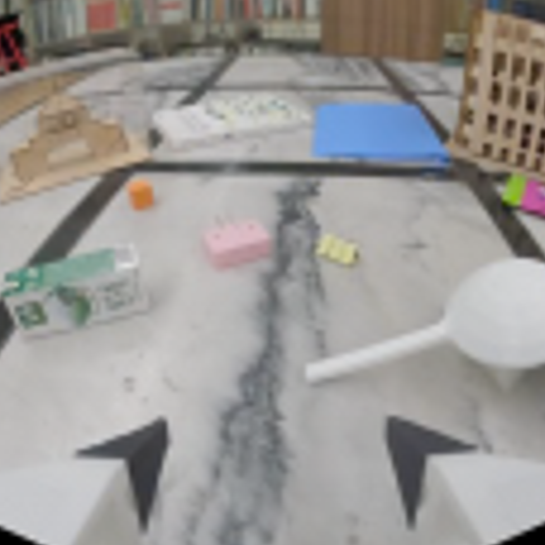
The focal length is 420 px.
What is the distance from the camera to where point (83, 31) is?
6.709ft

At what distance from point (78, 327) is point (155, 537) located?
0.672 ft

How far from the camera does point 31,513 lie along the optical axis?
66 mm

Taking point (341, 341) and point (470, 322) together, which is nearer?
point (470, 322)

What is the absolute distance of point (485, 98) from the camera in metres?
0.570

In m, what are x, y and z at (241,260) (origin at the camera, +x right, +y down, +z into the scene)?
(-0.031, -0.012, 0.422)

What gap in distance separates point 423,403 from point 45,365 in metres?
0.302

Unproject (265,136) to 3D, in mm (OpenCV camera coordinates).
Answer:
(-13, -248, 735)

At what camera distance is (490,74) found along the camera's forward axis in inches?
21.43

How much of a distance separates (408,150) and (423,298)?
13.85 inches

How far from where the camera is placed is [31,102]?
52.8 cm

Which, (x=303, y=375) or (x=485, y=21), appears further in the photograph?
(x=485, y=21)

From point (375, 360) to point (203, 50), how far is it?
2.231 m

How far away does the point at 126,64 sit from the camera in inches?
22.12

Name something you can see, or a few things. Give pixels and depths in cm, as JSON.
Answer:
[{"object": "white ladle", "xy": [475, 322], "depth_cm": 26.5}]

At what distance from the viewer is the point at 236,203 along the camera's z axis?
1.743 ft

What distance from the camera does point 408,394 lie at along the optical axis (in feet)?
0.960
